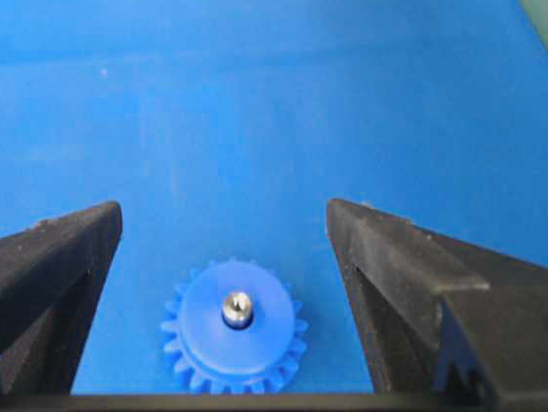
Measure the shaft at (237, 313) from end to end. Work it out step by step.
Actual size ~ 1.5 cm
Edges: (237, 291), (237, 329)
Apparent size = 329 - 291 = 38 px
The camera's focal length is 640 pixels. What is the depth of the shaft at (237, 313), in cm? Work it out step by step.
Depth = focal length * actual size / apparent size = 640 * 1.5 / 38 = 25.3 cm
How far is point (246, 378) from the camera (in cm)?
25.4
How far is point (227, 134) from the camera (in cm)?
36.2
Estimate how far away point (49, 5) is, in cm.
40.6
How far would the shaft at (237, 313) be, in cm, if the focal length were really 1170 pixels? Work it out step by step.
Depth = focal length * actual size / apparent size = 1170 * 1.5 / 38 = 46.2 cm
